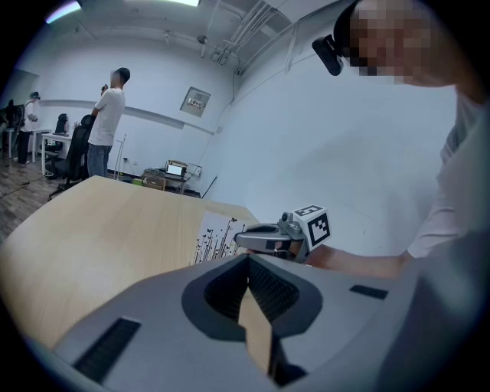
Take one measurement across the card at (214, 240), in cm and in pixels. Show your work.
Actual size ≈ 8.0 cm
Edge pixels: (198, 236), (237, 247)
Size in pixels = √((237 − 198)² + (247 − 236)²) = 41 px
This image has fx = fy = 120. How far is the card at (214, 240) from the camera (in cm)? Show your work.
Depth = focal length × actual size ÷ size in pixels = 120 × 8.0 ÷ 41 = 23.4 cm
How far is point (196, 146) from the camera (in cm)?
227.7
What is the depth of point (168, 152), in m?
2.129
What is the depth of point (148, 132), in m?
1.795
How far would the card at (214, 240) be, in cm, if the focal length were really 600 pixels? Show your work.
Depth = focal length × actual size ÷ size in pixels = 600 × 8.0 ÷ 41 = 117.1 cm
